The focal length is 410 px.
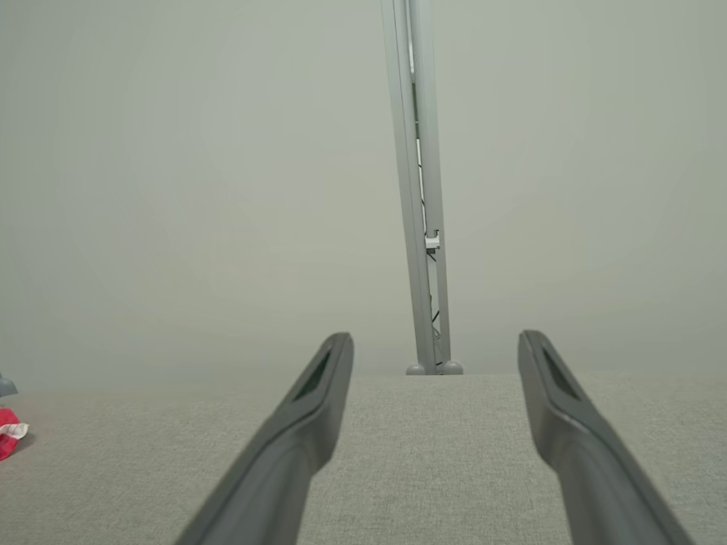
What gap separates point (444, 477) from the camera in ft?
1.011

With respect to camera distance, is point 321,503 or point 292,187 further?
point 292,187

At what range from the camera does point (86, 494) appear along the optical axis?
0.358 meters

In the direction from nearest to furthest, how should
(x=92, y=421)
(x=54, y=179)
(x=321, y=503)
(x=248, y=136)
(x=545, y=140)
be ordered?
(x=321, y=503)
(x=92, y=421)
(x=545, y=140)
(x=248, y=136)
(x=54, y=179)

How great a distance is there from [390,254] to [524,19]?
0.414 meters

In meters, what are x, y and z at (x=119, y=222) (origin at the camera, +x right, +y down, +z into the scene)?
(-0.433, -0.090, 0.809)

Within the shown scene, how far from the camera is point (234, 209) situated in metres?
0.755

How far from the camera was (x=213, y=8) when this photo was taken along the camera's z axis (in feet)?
2.179

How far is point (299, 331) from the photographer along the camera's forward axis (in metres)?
0.796

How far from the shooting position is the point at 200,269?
80.3cm

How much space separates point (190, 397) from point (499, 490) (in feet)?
1.237

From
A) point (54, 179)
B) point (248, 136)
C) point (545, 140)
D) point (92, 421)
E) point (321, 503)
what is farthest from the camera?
point (54, 179)

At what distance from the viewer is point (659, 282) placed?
618mm

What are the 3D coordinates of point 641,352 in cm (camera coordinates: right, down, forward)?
(48.5, 14.2, 65.7)

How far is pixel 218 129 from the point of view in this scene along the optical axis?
0.720 metres

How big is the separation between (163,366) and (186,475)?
0.578m

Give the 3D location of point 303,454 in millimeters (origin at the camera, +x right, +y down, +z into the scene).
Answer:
(-11, 34, 80)

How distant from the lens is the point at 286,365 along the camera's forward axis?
2.696 feet

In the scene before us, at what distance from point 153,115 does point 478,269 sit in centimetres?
60.1

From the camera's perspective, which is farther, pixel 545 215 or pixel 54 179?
pixel 54 179

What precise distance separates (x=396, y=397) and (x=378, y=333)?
1.057ft

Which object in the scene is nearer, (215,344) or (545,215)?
(545,215)

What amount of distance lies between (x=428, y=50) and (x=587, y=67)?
0.786 ft
